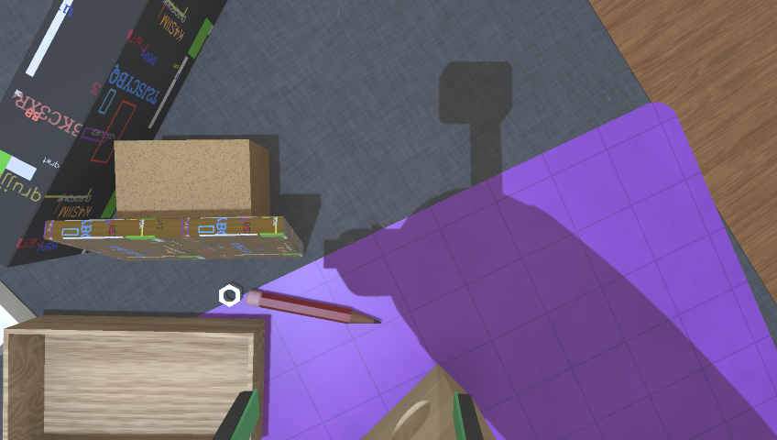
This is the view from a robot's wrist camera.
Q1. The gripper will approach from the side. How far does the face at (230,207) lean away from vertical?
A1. 90 deg.

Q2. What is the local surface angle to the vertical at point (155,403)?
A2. 90 deg.

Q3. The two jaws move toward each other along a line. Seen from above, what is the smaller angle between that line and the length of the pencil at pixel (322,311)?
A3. 11 deg.

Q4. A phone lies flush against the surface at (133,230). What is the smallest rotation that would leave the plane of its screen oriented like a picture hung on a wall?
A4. 75 deg.

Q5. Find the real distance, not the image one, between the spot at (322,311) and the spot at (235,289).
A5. 2.3 inches.

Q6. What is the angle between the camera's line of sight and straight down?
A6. 4 deg.

